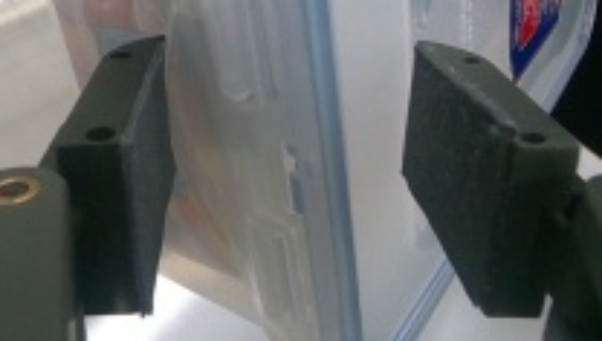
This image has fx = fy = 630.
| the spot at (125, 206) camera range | 8.1 cm |
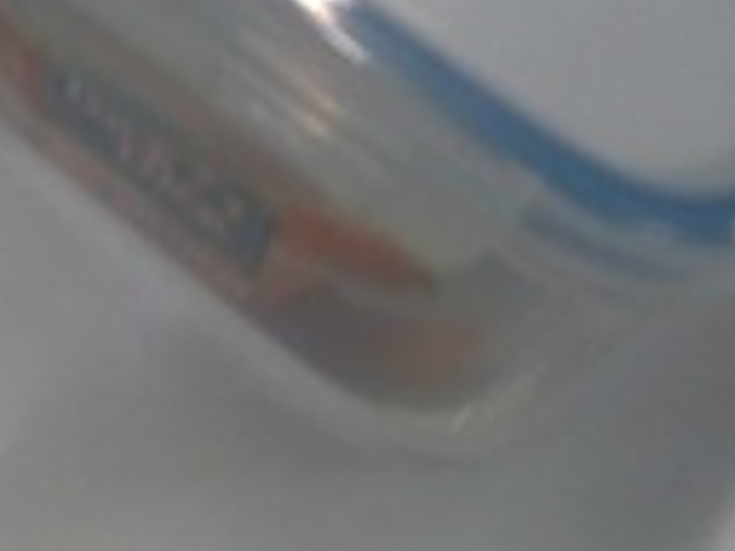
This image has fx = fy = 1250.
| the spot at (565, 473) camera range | 17.1 cm |
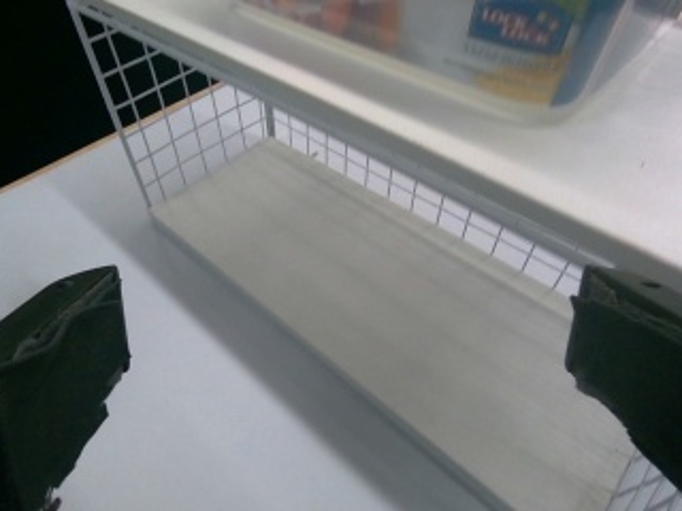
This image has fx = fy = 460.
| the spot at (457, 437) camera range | 27.8 cm |
